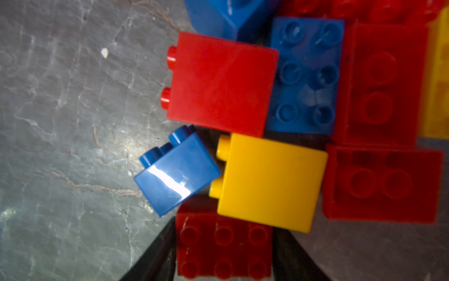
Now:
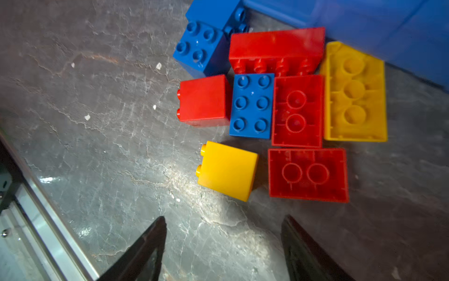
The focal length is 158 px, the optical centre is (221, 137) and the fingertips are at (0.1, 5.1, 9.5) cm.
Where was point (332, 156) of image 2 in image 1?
[423, 159]
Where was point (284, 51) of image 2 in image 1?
out of view
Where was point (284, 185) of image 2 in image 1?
[346, 201]
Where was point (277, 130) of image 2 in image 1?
[350, 120]
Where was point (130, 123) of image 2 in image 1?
[51, 81]
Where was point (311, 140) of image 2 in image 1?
[399, 135]
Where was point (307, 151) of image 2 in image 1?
[391, 152]
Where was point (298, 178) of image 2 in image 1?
[369, 191]
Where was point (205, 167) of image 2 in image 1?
[231, 182]
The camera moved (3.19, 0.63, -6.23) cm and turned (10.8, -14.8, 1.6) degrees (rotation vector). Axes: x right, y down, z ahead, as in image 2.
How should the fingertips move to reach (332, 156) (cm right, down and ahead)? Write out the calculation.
Match in image 1: (423, 159)
Lens distortion: small
Without the rotation = (423, 159) rotated by (-10.8, 14.8, -1.6) degrees = (613, 203)
Shift in x = 613 - 332 = 281 px
Pixels from centre = 613 - 221 = 392 px
Depth = (focal length × move right - pixels from centre × move ahead) / shift = (158 × 3.19 - 392 × (-6.23)) / 281 = (504.02 - (-2442.16)) / 281 = 2946.18 / 281 = 10.5 cm
Right of the camera = (x - centre x) × depth / focal length = (332 - 221) × 10.5 / 158 = 7.4 cm
Down from the camera = (y - centre y) × depth / focal length = (156 - 137) × 10.5 / 158 = 1.3 cm
Offset = (right, down, depth) - fingertips = (7.4, 1.3, 10.5) - (0.1, 5.1, 9.5) = (7.3, -3.8, 1.0) cm
Would closing now pinch that exact spot? no
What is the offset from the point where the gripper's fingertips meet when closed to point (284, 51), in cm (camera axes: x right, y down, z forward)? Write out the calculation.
Match in image 1: out of view, so can't triangulate
Depth by eye ≈ 11.1 cm
Right of the camera ≈ 4.4 cm
Down from the camera ≈ -5.7 cm
Offset = (right, down, depth) - fingertips = (4.4, -5.7, 11.1) - (0.1, 5.1, 9.5) = (4.3, -10.8, 1.6) cm
Would closing now pinch that exact spot? no
